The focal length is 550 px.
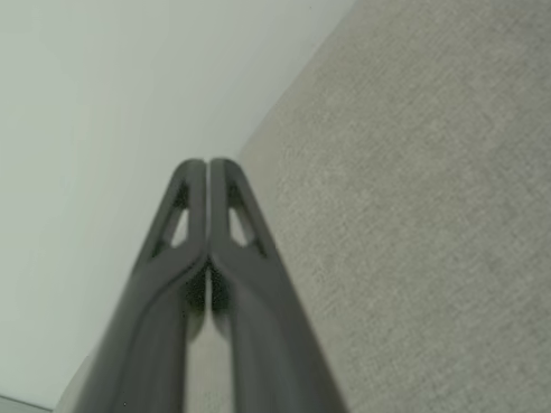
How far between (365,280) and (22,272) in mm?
714

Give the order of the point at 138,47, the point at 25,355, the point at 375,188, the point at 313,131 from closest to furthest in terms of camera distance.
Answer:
the point at 375,188 < the point at 313,131 < the point at 138,47 < the point at 25,355

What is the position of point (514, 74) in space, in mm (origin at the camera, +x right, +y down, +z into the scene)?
(100, -56, 241)

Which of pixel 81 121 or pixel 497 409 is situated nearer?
pixel 497 409

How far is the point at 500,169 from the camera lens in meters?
0.229

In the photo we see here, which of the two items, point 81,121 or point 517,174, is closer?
point 517,174

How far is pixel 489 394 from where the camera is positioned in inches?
7.99

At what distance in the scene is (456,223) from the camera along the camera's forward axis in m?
0.238

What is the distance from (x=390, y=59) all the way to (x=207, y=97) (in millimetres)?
376

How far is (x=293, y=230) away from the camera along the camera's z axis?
13.39 inches

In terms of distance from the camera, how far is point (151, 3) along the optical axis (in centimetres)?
58.6

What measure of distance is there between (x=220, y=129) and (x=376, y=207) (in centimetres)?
44.4

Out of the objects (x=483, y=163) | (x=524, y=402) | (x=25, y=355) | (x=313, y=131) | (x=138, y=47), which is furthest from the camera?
(x=25, y=355)

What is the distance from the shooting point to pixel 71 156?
0.703m

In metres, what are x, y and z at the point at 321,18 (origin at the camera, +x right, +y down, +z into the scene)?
(0.053, -0.214, 0.617)

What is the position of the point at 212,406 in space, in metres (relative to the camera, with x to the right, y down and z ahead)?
(-0.040, 0.121, 0.345)

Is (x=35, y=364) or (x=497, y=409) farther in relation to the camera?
(x=35, y=364)

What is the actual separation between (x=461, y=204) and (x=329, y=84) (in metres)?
0.169

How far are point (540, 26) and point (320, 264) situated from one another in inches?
6.01

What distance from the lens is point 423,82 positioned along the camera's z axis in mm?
288

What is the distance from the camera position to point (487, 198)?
229 millimetres

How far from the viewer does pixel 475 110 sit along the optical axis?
25.1 cm

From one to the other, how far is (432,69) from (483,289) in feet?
0.398
